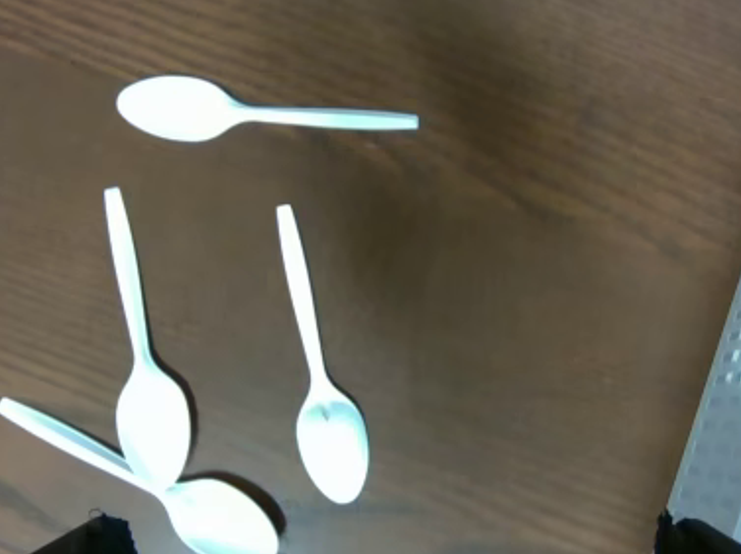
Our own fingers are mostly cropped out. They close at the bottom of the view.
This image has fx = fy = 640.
Before grasping the slim white plastic spoon @ 221,523, should you move the gripper right? Answer in JSON.
Answer:
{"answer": false}
Is the white spoon handle @ 116,215 to the gripper's left or to its right? Answer in JSON.
Answer:
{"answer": "left"}
would 7.9 centimeters of forward travel leave the gripper short of the slim white plastic spoon @ 221,523
Answer in JSON.
Answer:
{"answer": true}
how far is the white spoon handle @ 116,215 in front of gripper along the direction its pointing
(in cm) Answer in JSON.
Answer:
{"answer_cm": 27.8}
